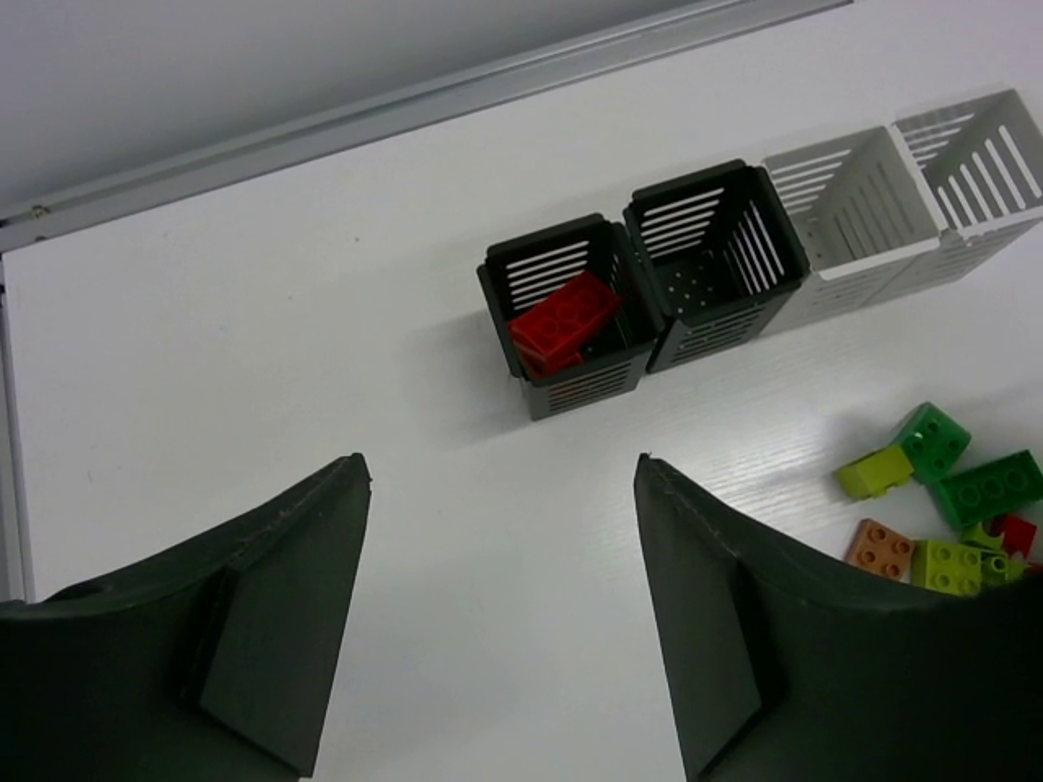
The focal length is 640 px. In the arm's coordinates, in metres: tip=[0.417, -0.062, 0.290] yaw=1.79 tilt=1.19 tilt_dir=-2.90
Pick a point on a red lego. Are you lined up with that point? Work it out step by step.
Red lego: at (577, 310)
Going straight down, the gripper lands at: (542, 556)
Error right in the picture ≈ 0.026 m
Error up in the picture ≈ 0.142 m
Picture right, in the arm's axes = (cos(yaw), sin(yaw)) = (cos(1.79), sin(1.79)) = (-0.217, 0.976)
Picture up, in the arm's axes = (-sin(yaw), cos(yaw)) = (-0.976, -0.217)
Move = error right · picture right + error up · picture up = 0.026 · (-0.217, 0.976) + 0.142 · (-0.976, -0.217) = (-0.144, -0.005) m
Goal = tip + move = (0.417, -0.062) + (-0.144, -0.005) = (0.273, -0.067) m
Length of the move = √((-0.144)² + (-0.005)²) = 0.144 m
Lined up (within 0.02 m)? 0.144 ≥ 0.02, so no
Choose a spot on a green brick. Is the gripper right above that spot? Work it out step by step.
Green brick: at (975, 496)
Going straight down, the gripper lands at: (542, 556)
Error right in the picture ≈ 0.277 m
Error up in the picture ≈ 0.034 m
Picture right, in the arm's axes = (cos(yaw), sin(yaw)) = (cos(1.79), sin(1.79)) = (-0.217, 0.976)
Picture up, in the arm's axes = (-sin(yaw), cos(yaw)) = (-0.976, -0.217)
Move = error right · picture right + error up · picture up = 0.277 · (-0.217, 0.976) + 0.034 · (-0.976, -0.217) = (-0.093, 0.263) m
Goal = tip + move = (0.417, -0.062) + (-0.093, 0.263) = (0.324, 0.201) m
Length of the move = √((-0.093)² + 0.263²) = 0.279 m
Lined up (within 0.02 m)? 0.279 ≥ 0.02, so no
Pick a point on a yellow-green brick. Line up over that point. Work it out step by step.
Yellow-green brick: at (882, 471)
Going straight down, the gripper lands at: (542, 556)
Error right in the picture ≈ 0.210 m
Error up in the picture ≈ 0.045 m
Picture right, in the arm's axes = (cos(yaw), sin(yaw)) = (cos(1.79), sin(1.79)) = (-0.217, 0.976)
Picture up, in the arm's axes = (-sin(yaw), cos(yaw)) = (-0.976, -0.217)
Move = error right · picture right + error up · picture up = 0.210 · (-0.217, 0.976) + 0.045 · (-0.976, -0.217) = (-0.089, 0.195) m
Goal = tip + move = (0.417, -0.062) + (-0.089, 0.195) = (0.328, 0.133) m
Length of the move = √((-0.089)² + 0.195²) = 0.214 m
Lined up to begin with (within 0.02 m)? 0.214 ≥ 0.02, so no
